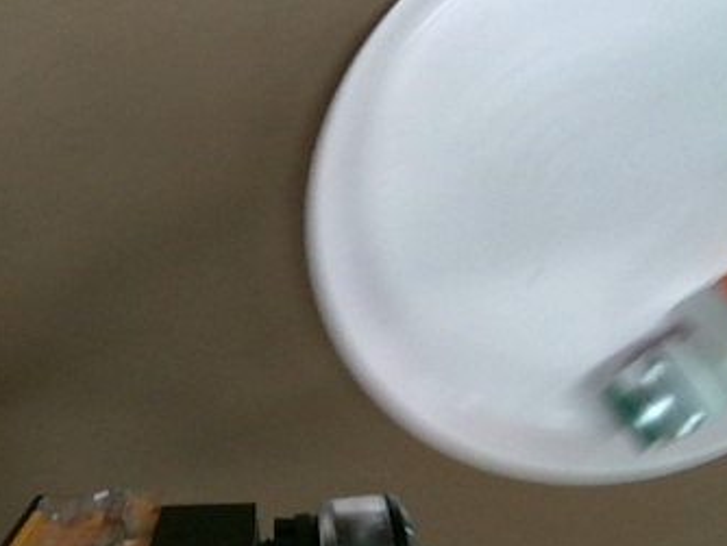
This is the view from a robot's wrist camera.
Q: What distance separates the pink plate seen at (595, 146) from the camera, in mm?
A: 267 millimetres.
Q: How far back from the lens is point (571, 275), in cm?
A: 28.1 centimetres.
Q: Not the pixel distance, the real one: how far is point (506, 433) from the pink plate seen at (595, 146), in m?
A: 0.099 metres.
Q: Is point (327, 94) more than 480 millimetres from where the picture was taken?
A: No.
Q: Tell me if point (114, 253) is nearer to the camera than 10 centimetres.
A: No.
